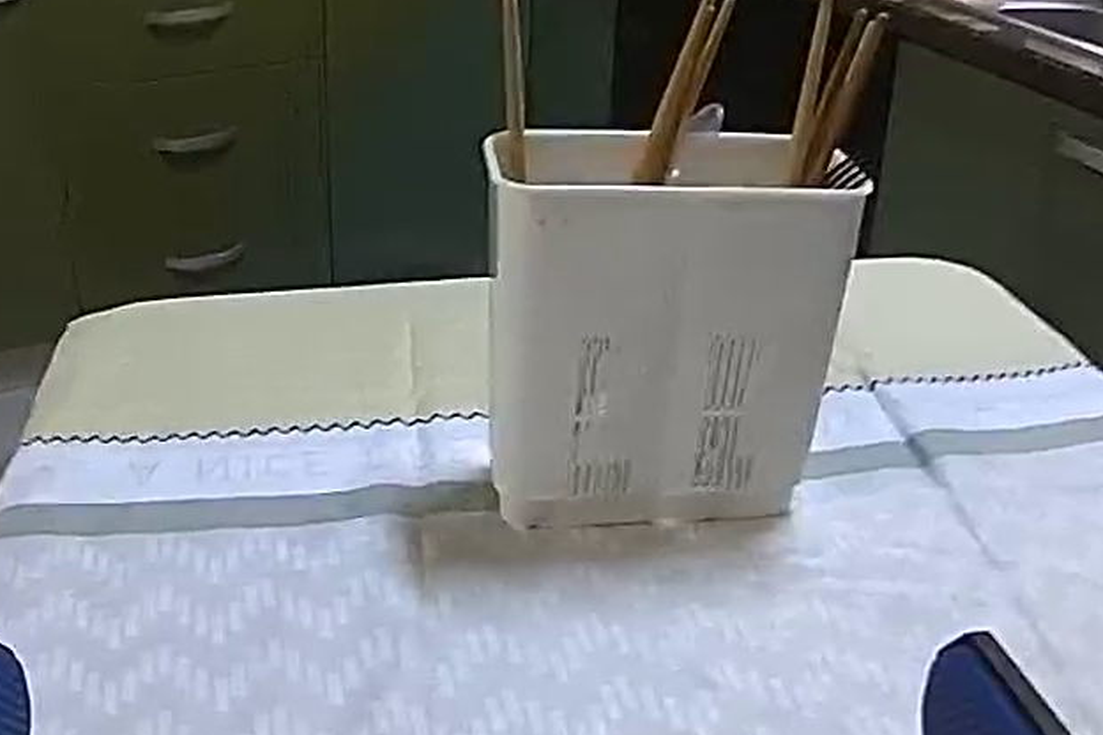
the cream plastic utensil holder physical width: 137mm
